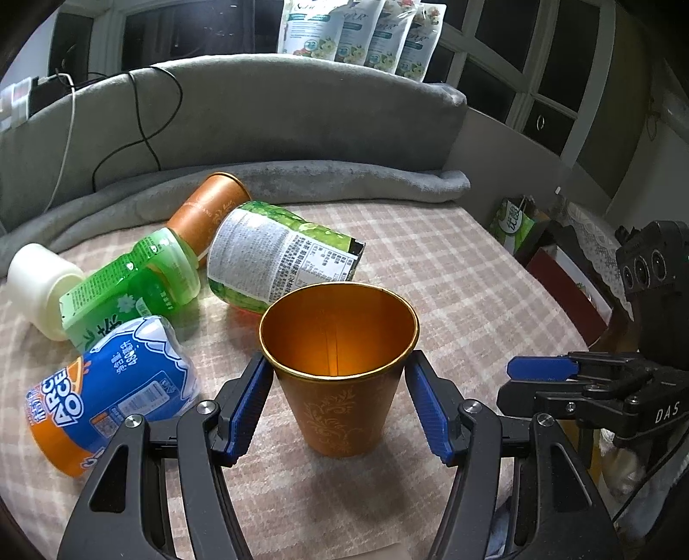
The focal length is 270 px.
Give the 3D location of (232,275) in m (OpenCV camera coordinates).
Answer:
(-0.067, -0.008, 0.159)

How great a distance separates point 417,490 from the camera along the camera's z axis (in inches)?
5.24

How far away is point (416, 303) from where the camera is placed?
0.255 m

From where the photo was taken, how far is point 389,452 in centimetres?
15.1

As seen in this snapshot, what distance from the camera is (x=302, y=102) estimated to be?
0.916ft

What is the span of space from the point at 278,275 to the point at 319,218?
0.619 feet

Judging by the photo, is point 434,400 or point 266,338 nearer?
point 434,400

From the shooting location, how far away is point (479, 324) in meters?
0.248

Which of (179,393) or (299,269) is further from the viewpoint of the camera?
(299,269)

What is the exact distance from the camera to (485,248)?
35.7 cm

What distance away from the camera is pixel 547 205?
28.81 inches

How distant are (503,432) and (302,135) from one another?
37.1 centimetres

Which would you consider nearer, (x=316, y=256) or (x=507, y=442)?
(x=507, y=442)

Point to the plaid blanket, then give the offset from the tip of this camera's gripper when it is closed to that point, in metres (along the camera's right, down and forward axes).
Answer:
[452, 275], offset (0.137, -0.048, 0.166)

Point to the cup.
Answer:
(340, 370)

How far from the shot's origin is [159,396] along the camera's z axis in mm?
108

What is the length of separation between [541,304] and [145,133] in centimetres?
56.0

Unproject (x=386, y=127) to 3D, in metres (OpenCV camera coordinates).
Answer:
(0.074, -0.245, 0.351)

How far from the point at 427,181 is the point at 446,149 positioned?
0.366ft
